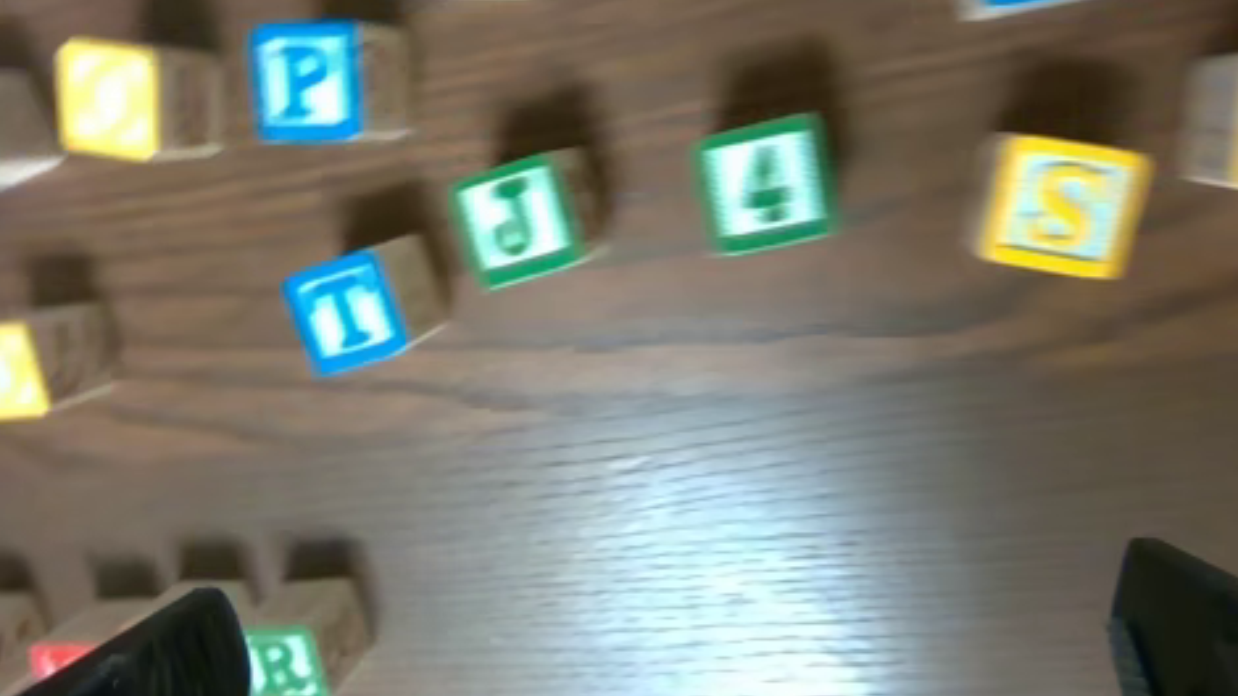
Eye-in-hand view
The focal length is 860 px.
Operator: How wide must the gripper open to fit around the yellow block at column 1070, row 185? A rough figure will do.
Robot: ~33 mm
